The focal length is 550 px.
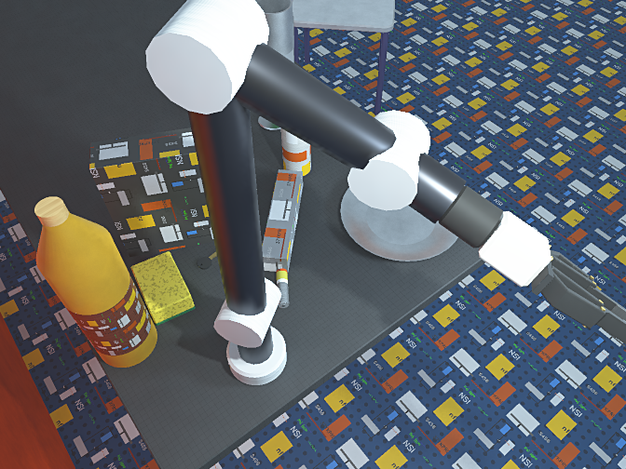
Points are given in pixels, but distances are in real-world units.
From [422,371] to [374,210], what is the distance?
37.63 inches

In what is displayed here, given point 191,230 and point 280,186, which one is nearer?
point 191,230

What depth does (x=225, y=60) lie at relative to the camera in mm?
364

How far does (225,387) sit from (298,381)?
0.105 meters

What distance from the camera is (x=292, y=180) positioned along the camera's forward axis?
989 mm

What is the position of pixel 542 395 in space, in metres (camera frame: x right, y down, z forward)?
(0.728, 0.510, 1.720)

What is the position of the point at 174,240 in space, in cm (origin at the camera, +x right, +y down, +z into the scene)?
(-23.4, 1.0, 92.7)

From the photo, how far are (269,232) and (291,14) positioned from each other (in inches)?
14.58

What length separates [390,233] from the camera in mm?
958

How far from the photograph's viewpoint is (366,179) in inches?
19.77

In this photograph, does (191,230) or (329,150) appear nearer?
(329,150)

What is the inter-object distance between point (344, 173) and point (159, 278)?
15.94 inches

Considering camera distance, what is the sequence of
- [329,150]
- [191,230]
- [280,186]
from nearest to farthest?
[329,150], [191,230], [280,186]

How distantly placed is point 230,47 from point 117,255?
0.389 metres

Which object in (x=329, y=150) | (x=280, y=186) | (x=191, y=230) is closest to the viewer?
(x=329, y=150)

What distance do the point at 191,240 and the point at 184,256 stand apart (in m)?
0.029

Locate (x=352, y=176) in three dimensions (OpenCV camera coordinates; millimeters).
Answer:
(37, -54, 505)

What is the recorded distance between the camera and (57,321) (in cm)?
190.0

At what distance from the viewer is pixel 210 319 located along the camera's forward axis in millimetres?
859

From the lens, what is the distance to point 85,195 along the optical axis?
3.358 feet

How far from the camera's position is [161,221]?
2.896 ft

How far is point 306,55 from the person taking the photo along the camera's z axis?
2795 millimetres

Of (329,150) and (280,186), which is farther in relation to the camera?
(280,186)
